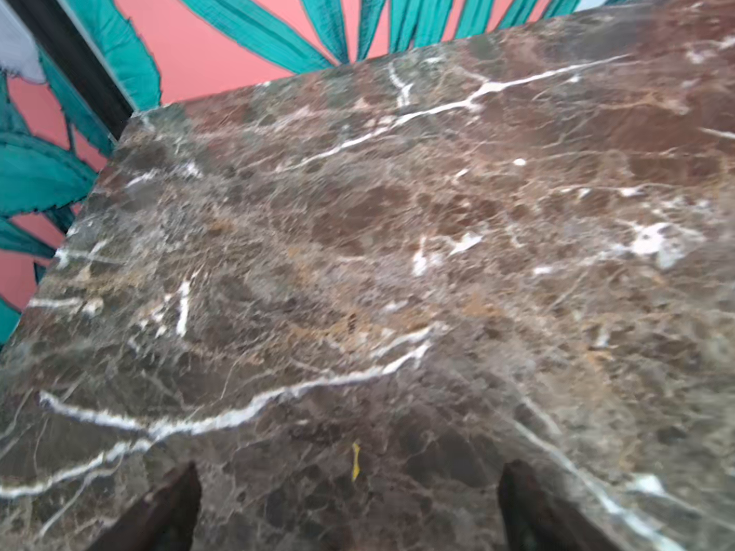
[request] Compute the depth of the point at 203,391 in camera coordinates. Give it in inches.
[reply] The camera is 7.1 in from the point at 203,391.
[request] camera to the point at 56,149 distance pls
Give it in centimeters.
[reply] 32.8 cm from the camera.
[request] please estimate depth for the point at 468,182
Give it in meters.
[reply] Estimated at 0.233 m.
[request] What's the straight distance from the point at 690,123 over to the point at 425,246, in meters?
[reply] Looks like 0.181 m.
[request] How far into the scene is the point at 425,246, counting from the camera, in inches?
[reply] Close to 8.3 in.
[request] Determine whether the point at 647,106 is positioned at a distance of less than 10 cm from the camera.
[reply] no
